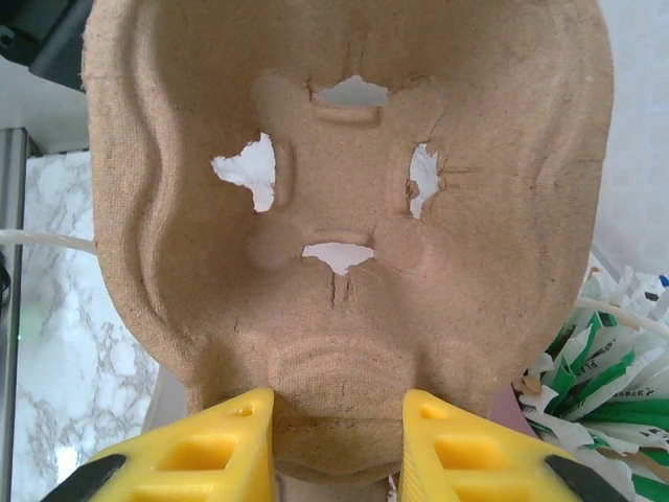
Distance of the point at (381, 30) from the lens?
9.7 centimeters.
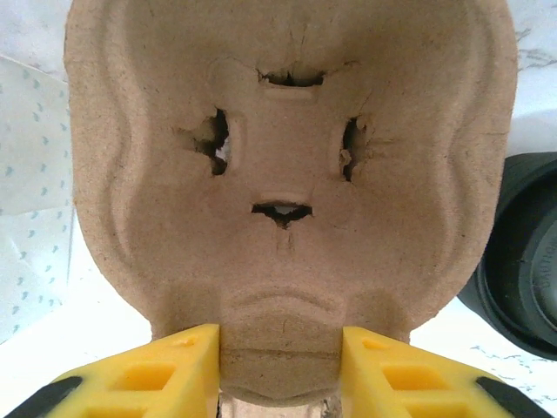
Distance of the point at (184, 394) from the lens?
6.1 centimeters.
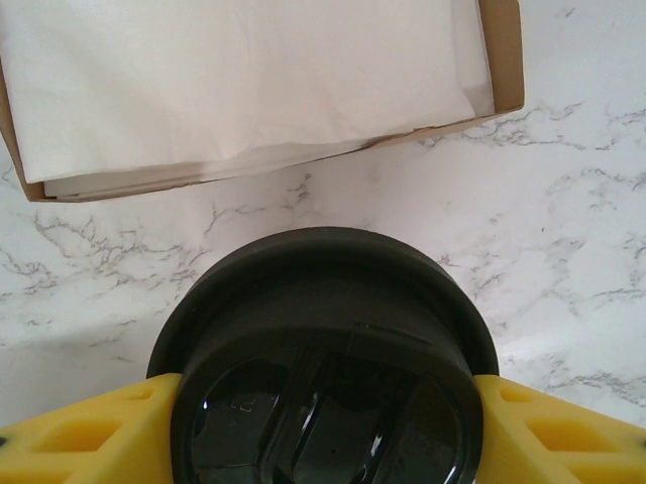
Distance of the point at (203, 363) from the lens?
8.1 centimeters.
